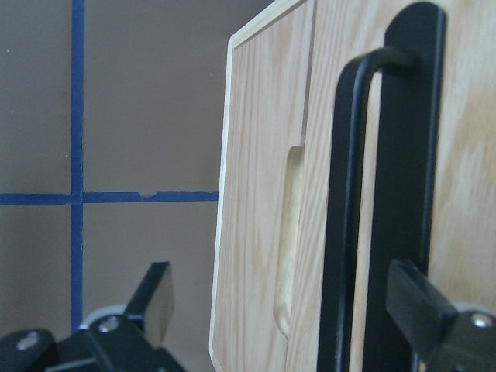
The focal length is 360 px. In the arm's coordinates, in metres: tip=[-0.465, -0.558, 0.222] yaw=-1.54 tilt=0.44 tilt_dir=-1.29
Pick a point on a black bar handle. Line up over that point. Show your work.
Black bar handle: pixel (345, 233)
Spot straight below the gripper: (178, 204)
Error right in the image ~ 0.009 m
Error up in the image ~ 0.023 m (measured parallel to the ground, though from here the point appears below the landing spot)
Image right, in the arm's axes = (cos(yaw), sin(yaw)) = (cos(-1.54), sin(-1.54)) = (0.031, -1.000)
Image up, in the arm's axes = (-sin(yaw), cos(yaw)) = (1.000, 0.031)
Move = error right * image right + error up * image up = 0.009 * (0.031, -1.000) + 0.023 * (1.000, 0.031) = (0.023, -0.008) m
Goal = tip + move = (-0.465, -0.558) + (0.023, -0.008) = (-0.442, -0.566) m
Distance to move = sqrt(0.023**2 + (-0.008)**2) = 0.024 m
Lined up to begin with (within 0.02 m)? 0.024 >= 0.02, so no
